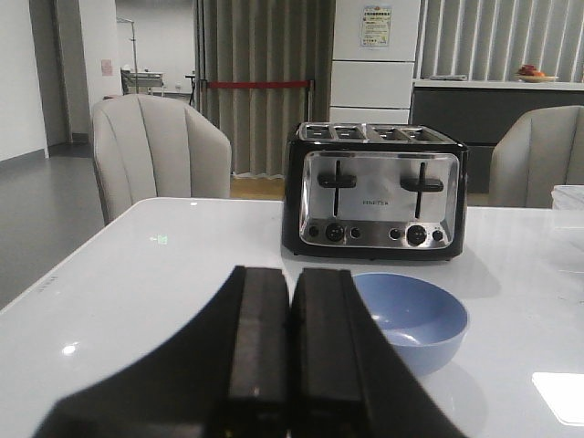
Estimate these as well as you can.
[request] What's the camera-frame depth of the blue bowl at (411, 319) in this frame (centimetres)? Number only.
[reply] 47.6
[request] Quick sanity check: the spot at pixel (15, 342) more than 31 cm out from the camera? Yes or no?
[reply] Yes.
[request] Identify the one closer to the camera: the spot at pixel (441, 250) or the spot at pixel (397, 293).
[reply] spot at pixel (397, 293)
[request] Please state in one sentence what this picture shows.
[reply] The picture shows a toaster and a blue bowl on a white table, with a dark gripper visible at the bottom edge.
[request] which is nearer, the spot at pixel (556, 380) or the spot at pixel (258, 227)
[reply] spot at pixel (556, 380)
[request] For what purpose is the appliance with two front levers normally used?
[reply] It is normally used for toasting slices of bread.
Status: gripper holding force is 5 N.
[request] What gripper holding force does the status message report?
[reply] The reported gripper holding force is 5 N.
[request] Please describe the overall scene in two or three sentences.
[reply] A white table holds a black and silver toaster with a blue bowl in front of it, while dark gripper fingers extend into view from below. Light-coloured upholstered chairs stand behind the table. The background contains vertically ribbed panels, a white cabinet-like unit with a notice on it, and a dark counter.
